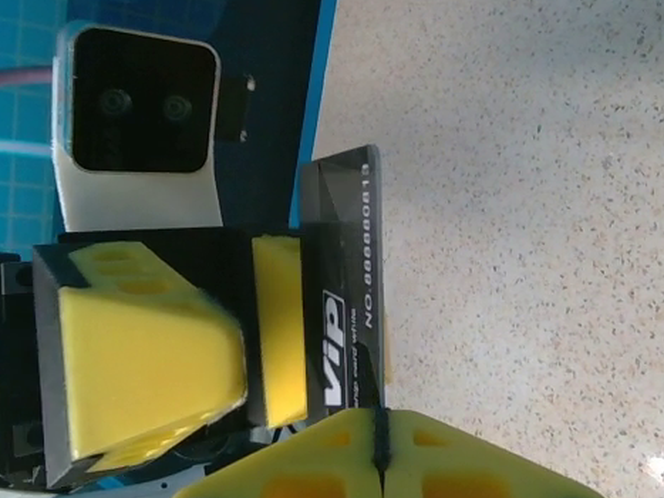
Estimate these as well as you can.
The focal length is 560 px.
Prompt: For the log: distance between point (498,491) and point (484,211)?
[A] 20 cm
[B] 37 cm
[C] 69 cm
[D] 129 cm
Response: B

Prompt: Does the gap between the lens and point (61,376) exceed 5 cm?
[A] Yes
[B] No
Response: A

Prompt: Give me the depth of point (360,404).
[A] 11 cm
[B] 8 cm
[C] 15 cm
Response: A

